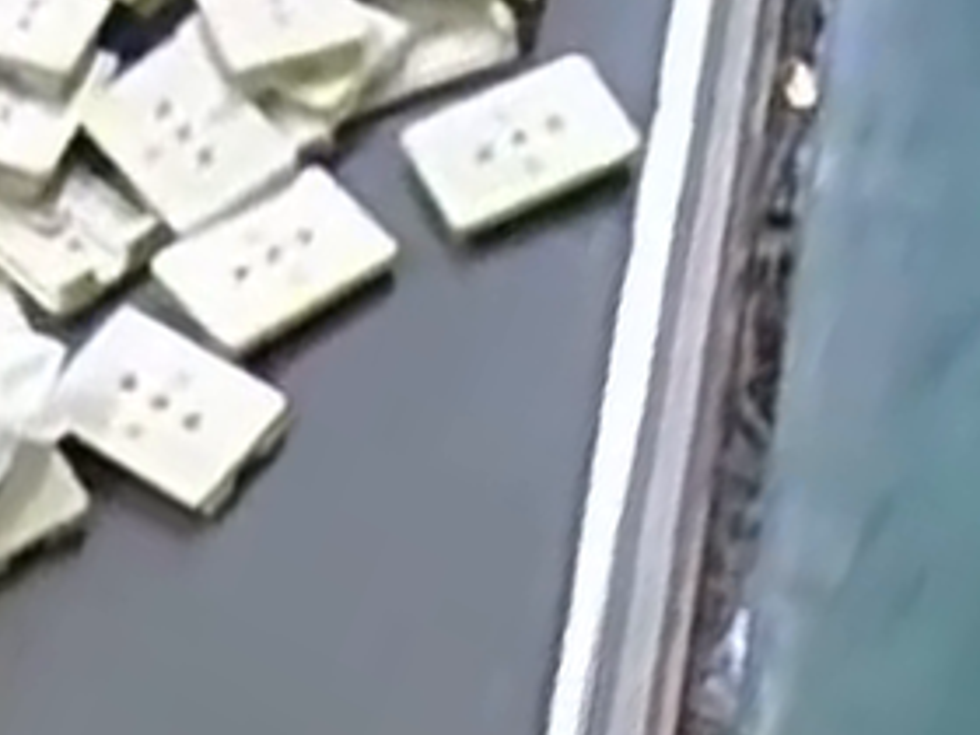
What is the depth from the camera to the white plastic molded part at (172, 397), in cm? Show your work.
Edge pixels: (77, 350), (254, 465)
True size across the view: about 3.7 cm
Size in pixels = sqrt((254 - 77)^2 + (465 - 350)^2) = 211 px
Focal length: about 2620 px
Distance from the camera = focal length * true size / size in pixels = 2620 * 3.7 / 211 = 45.9 cm
